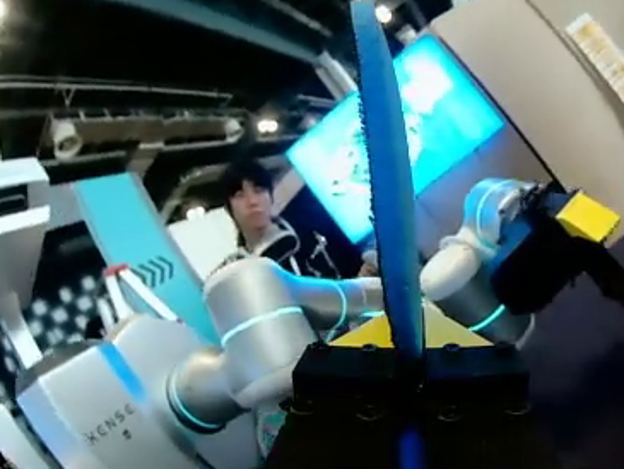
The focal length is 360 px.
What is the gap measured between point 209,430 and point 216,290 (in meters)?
0.284

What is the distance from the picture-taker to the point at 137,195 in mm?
2724

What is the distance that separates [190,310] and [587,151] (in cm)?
282.0

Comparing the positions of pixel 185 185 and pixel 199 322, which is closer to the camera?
pixel 199 322

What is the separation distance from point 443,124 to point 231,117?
14.487ft

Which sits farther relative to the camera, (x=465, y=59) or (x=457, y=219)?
(x=457, y=219)

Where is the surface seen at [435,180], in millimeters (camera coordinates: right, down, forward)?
(633, -275, 1767)

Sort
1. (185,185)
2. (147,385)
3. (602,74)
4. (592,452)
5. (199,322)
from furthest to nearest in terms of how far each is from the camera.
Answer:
(185,185), (199,322), (602,74), (147,385), (592,452)

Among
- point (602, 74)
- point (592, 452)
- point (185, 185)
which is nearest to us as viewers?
point (592, 452)

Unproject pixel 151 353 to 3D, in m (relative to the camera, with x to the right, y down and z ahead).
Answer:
(-0.293, 0.212, 0.569)

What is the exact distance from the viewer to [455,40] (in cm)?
162.5

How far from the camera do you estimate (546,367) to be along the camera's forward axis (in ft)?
2.011

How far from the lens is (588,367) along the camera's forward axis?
499 millimetres

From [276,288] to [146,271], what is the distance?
231.4 cm

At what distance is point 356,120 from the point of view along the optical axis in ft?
6.035

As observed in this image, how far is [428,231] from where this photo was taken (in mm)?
2205

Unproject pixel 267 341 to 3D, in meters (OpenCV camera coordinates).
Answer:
(-0.061, 0.133, 0.439)

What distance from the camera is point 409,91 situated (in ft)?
5.561

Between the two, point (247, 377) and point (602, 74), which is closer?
point (247, 377)

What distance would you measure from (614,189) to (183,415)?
7.306ft

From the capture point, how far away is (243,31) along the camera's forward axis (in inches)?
163.15

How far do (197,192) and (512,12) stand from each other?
5530 millimetres

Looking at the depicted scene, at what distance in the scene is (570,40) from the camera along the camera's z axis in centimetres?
149.8
